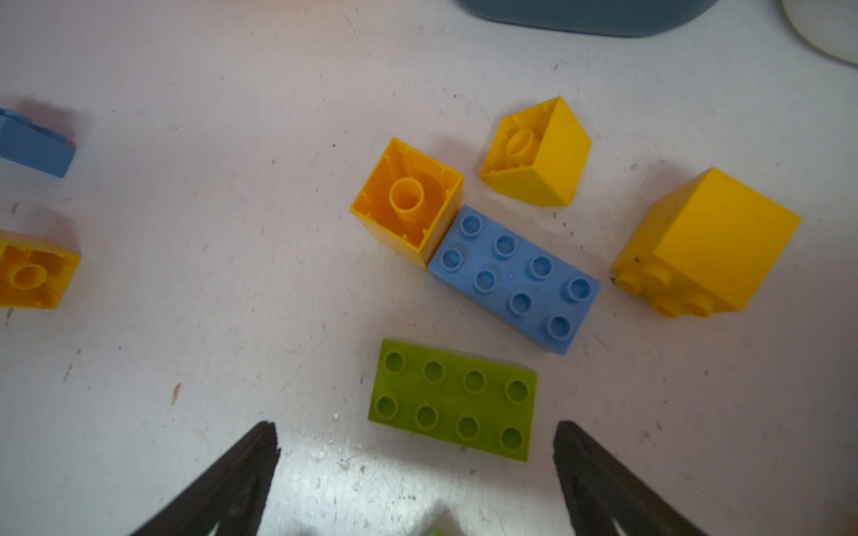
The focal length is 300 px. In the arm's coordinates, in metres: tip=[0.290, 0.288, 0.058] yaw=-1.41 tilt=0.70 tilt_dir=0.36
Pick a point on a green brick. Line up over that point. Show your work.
Green brick: at (439, 389)
Spot straight below the gripper: (419, 417)
Offset right in the picture ≈ 0.009 m
Offset up in the picture ≈ 0.010 m
Picture right, in the arm's axes = (cos(yaw), sin(yaw)) = (cos(-1.41), sin(-1.41)) = (0.160, -0.987)
Picture up, in the arm's axes = (-sin(yaw), cos(yaw)) = (0.987, 0.160)
Move = offset right × picture right + offset up × picture up = 0.009 × (0.160, -0.987) + 0.010 × (0.987, 0.160) = (0.011, -0.007) m
Target = tip + move = (0.290, 0.288) + (0.011, -0.007) = (0.301, 0.281) m
Distance to move = √(0.011² + (-0.007)²) = 0.013 m
Lined up before the move (within 0.02 m)? 0.013 < 0.02, so yes
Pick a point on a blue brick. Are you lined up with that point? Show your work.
Blue brick: at (496, 266)
Spot straight below the gripper: (419, 417)
Offset right in the picture ≈ 0.033 m
Offset up in the picture ≈ 0.055 m
Picture right, in the arm's axes = (cos(yaw), sin(yaw)) = (cos(-1.41), sin(-1.41)) = (0.160, -0.987)
Picture up, in the arm's axes = (-sin(yaw), cos(yaw)) = (0.987, 0.160)
Move = offset right × picture right + offset up × picture up = 0.033 × (0.160, -0.987) + 0.055 × (0.987, 0.160) = (0.060, -0.024) m
Target = tip + move = (0.290, 0.288) + (0.060, -0.024) = (0.350, 0.264) m
Distance to move = √(0.060² + (-0.024)²) = 0.065 m
Lined up (within 0.02 m)? 0.065 ≥ 0.02, so no
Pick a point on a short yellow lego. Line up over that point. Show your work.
Short yellow lego: at (701, 252)
Spot straight below the gripper: (419, 417)
Offset right in the picture ≈ 0.102 m
Offset up in the picture ≈ 0.056 m
Picture right, in the arm's axes = (cos(yaw), sin(yaw)) = (cos(-1.41), sin(-1.41)) = (0.160, -0.987)
Picture up, in the arm's axes = (-sin(yaw), cos(yaw)) = (0.987, 0.160)
Move = offset right × picture right + offset up × picture up = 0.102 × (0.160, -0.987) + 0.056 × (0.987, 0.160) = (0.072, -0.092) m
Target = tip + move = (0.290, 0.288) + (0.072, -0.092) = (0.362, 0.196) m
Distance to move = √(0.072² + (-0.092)²) = 0.117 m
Lined up before the move (within 0.02 m)? 0.117 ≥ 0.02, so no
